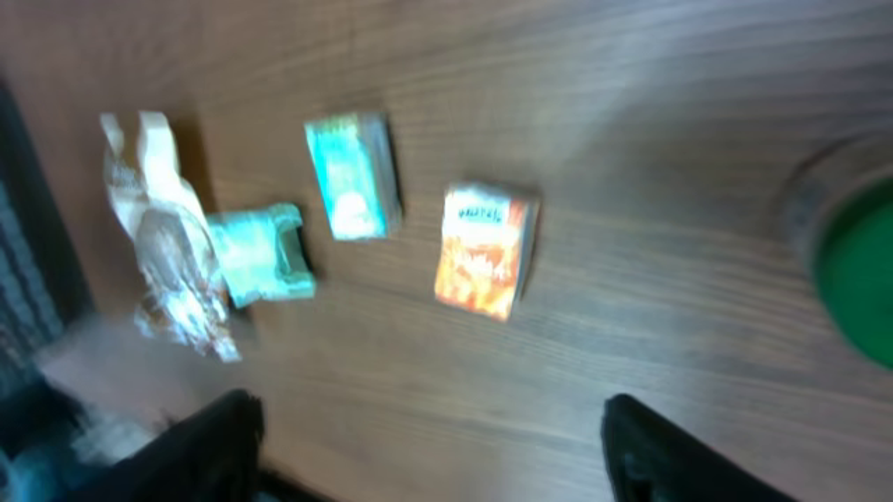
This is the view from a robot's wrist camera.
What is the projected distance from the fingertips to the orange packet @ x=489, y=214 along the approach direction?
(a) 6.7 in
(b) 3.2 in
a
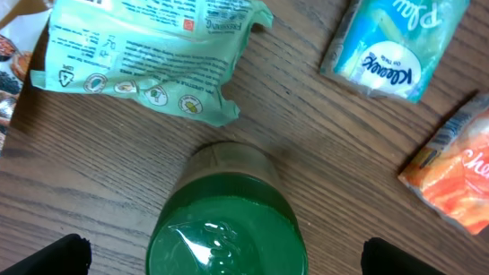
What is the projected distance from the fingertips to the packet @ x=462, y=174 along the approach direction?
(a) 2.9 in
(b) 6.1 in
a
